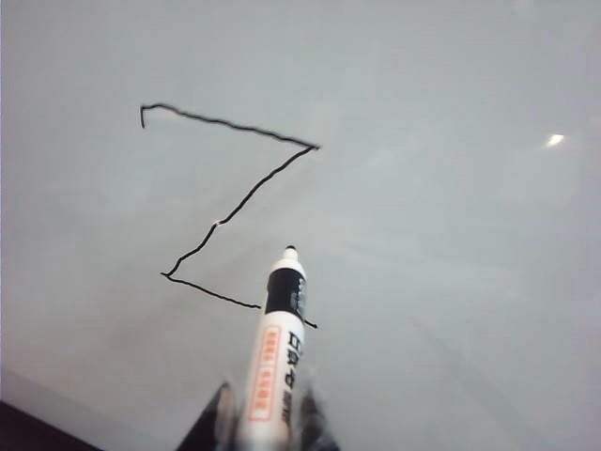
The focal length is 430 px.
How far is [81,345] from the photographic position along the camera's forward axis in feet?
1.661

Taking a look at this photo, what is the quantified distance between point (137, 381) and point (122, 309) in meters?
0.089

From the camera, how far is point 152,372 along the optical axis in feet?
1.672

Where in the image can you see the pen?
(274, 351)

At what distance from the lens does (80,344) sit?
506 mm

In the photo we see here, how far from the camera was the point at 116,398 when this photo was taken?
514mm

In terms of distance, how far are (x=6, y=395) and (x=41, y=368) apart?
0.061 meters

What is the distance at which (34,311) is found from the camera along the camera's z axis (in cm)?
50.2

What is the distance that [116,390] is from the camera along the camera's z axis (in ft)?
1.682

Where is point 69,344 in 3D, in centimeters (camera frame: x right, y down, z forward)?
(-27.9, 14.2, 50.6)

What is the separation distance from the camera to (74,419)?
518 millimetres

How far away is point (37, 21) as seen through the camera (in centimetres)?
45.2

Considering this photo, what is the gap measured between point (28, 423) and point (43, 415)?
21 mm

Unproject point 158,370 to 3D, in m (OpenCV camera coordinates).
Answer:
(-0.175, 0.174, 0.510)

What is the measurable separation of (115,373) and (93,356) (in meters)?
0.032
